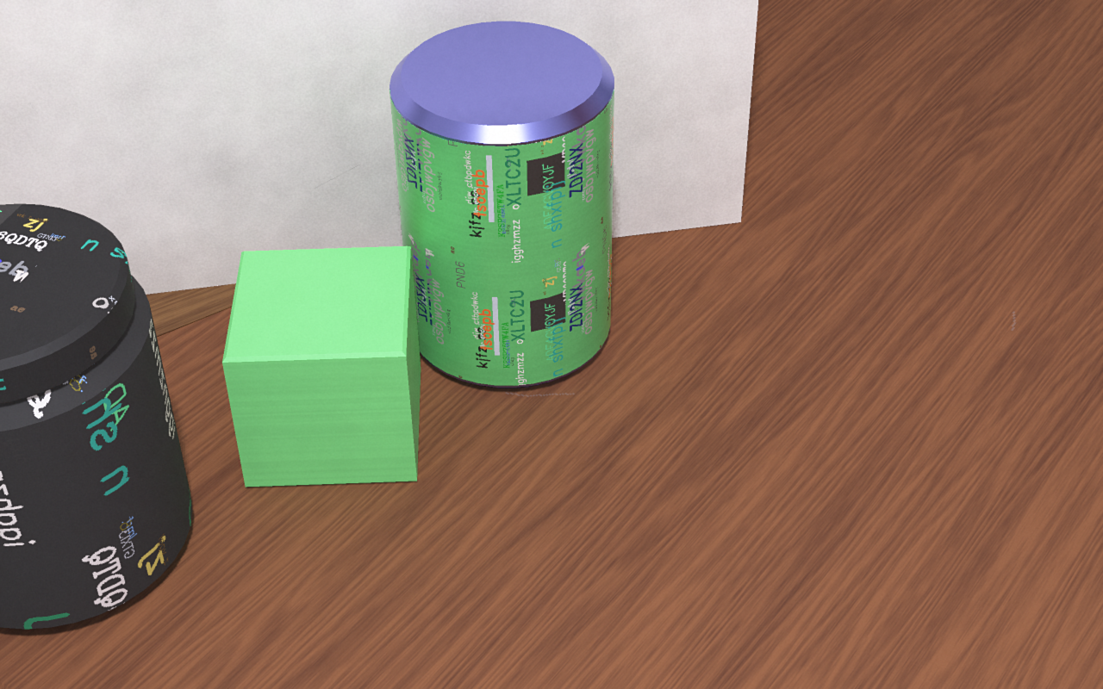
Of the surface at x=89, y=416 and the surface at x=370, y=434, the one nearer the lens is the surface at x=89, y=416.
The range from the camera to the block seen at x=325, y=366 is 20 in.
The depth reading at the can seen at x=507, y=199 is 21 in.
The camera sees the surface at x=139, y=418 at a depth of 19 in.
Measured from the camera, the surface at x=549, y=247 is 21 in away.
